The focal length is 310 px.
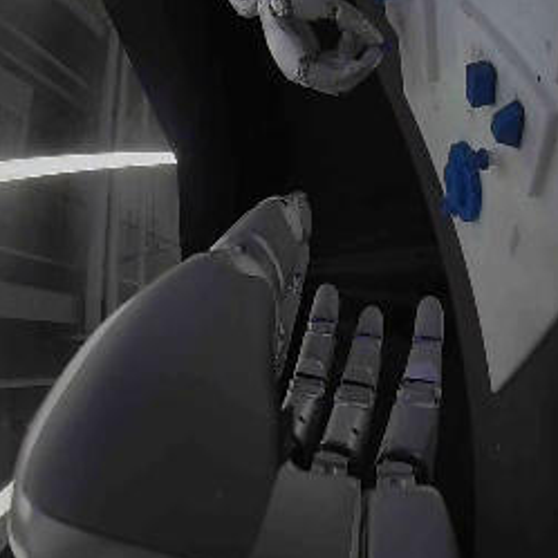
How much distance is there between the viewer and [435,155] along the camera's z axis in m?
0.348

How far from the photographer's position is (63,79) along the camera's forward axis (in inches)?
85.20

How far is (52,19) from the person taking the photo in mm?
1945

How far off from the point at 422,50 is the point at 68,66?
128.24 inches

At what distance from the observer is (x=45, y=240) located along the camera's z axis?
2131 millimetres

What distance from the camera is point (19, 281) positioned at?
1.872m

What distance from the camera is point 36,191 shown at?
6.601ft

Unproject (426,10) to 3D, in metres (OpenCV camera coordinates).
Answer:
(0.149, -0.191, 0.229)

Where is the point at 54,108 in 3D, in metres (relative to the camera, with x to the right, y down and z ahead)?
(-2.004, -1.289, 2.089)

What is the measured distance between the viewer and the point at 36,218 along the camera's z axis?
2030mm

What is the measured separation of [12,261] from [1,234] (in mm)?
209

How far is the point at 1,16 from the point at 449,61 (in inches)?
121.51

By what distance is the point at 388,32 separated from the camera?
419mm

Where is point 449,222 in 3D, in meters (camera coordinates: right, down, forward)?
(0.214, -0.052, 0.354)

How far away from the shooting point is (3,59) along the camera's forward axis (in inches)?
59.59

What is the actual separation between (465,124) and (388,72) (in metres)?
0.323
